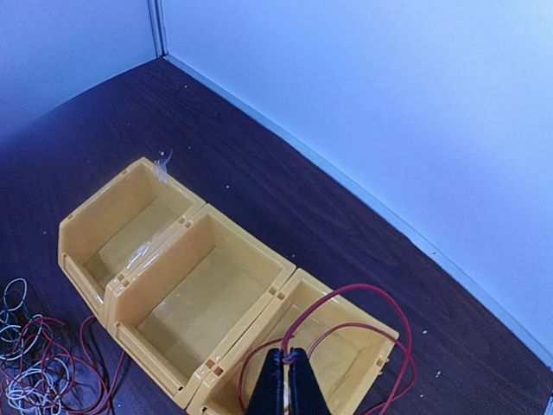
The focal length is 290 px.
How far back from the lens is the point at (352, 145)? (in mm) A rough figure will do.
435
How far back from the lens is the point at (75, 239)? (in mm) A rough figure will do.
297
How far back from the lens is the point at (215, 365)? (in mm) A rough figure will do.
216
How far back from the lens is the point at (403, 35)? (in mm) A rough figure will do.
277
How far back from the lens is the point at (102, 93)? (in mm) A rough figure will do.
568
